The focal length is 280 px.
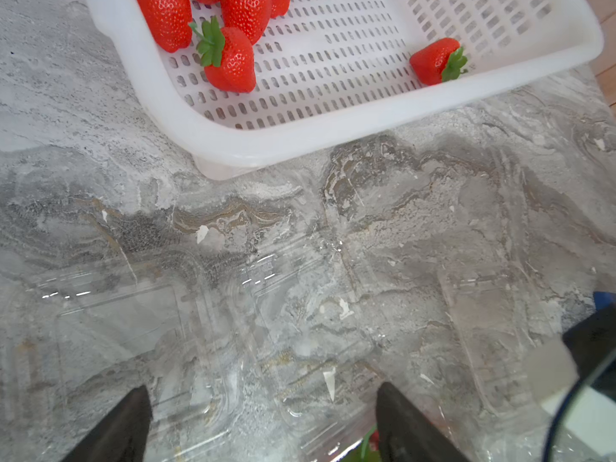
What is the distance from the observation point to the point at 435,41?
318 millimetres

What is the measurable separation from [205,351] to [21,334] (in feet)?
0.33

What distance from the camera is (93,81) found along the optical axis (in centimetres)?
18.0

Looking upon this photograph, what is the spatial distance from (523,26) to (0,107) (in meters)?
0.39

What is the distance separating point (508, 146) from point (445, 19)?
0.15 m

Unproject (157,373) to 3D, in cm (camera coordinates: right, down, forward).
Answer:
(-8.9, 7.9, 15.5)

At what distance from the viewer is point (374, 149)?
0.908 ft

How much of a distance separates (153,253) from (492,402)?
0.28 meters

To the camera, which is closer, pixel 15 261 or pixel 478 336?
pixel 15 261

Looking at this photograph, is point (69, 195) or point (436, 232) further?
point (436, 232)

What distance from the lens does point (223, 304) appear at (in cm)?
18.1

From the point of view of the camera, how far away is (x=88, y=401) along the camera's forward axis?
5.38 inches

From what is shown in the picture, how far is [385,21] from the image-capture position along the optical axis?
12.62 inches

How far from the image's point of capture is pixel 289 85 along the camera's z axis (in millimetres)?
245

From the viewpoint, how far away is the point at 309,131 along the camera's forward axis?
122 millimetres

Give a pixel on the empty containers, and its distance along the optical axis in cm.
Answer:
[126, 310], 15.5 cm

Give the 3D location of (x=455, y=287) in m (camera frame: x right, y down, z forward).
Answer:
(0.125, 0.047, 0.273)
